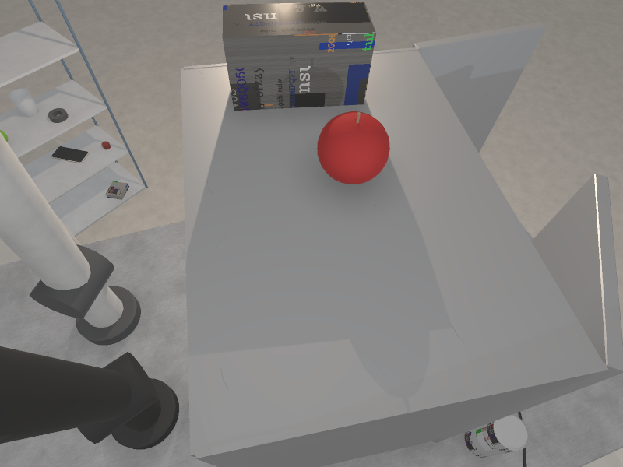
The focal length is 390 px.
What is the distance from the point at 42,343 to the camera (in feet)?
2.563

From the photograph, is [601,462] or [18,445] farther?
[601,462]

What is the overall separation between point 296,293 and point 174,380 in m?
0.543

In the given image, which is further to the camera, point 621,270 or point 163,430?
point 621,270

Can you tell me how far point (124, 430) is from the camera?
0.670m

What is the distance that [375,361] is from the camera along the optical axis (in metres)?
0.298

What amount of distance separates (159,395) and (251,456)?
0.461 meters

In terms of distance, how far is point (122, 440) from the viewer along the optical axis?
661 mm

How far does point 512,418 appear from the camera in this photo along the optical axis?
61.0 centimetres

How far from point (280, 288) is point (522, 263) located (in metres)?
0.215

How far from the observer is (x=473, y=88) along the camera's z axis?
0.633 metres

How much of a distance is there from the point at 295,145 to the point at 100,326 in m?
0.586

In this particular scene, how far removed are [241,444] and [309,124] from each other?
32.2cm

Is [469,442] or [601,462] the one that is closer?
[469,442]

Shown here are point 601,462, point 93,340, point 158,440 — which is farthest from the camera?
point 601,462

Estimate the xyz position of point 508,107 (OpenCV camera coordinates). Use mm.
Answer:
(1247, -799, 2486)

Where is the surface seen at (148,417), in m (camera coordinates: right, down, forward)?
(-0.267, 0.301, 0.644)

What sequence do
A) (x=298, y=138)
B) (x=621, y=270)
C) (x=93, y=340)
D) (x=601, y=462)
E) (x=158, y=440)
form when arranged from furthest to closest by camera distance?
1. (x=621, y=270)
2. (x=601, y=462)
3. (x=93, y=340)
4. (x=158, y=440)
5. (x=298, y=138)

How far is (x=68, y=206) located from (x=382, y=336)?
205.3 centimetres

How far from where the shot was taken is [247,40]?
38.3 centimetres

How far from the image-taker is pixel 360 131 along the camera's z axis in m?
0.347

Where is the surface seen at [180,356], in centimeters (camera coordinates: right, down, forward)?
(-25.9, 24.3, 77.6)

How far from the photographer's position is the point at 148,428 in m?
0.672
